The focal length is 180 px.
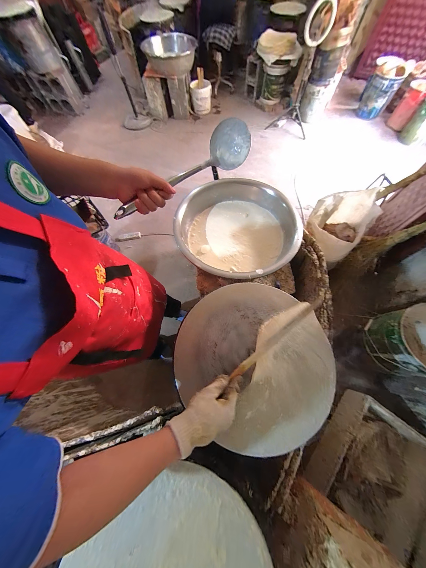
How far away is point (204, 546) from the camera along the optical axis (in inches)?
12.74

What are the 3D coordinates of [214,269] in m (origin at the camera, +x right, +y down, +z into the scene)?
(0.005, -0.053, 0.654)

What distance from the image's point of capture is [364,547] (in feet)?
1.428

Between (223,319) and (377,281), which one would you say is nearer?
(223,319)

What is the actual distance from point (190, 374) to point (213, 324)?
0.131 meters

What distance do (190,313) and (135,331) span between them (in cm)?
19.7

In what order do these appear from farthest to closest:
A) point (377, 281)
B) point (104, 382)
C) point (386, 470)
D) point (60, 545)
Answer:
point (377, 281), point (104, 382), point (386, 470), point (60, 545)

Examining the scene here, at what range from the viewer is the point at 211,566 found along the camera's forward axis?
312 mm

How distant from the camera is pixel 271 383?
1.360 feet

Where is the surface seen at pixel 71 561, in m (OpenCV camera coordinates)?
(-0.252, 0.496, 0.323)

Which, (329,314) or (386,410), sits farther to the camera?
(386,410)

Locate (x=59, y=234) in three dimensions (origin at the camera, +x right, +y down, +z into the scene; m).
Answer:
(-0.209, -0.068, 0.247)

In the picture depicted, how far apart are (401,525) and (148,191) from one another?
5.117 feet

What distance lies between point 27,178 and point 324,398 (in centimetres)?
62.6

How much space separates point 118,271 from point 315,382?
52.8 cm

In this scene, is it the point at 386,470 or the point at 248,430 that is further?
the point at 386,470

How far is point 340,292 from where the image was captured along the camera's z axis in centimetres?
126.4

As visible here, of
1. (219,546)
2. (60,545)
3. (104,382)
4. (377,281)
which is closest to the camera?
(60,545)

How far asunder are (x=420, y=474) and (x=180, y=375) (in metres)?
1.261

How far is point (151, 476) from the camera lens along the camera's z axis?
27.5 centimetres

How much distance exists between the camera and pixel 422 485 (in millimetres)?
798

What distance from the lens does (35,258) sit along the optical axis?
0.722 ft

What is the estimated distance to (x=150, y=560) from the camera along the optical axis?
0.319 meters
